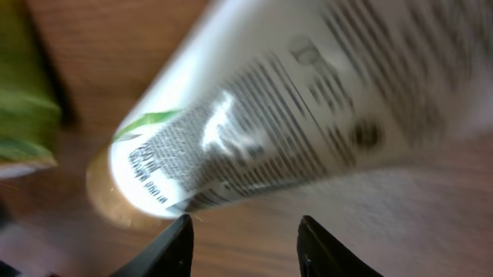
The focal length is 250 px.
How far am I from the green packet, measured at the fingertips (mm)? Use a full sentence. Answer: The gap between the jaw tips and the green packet is about 142 mm.
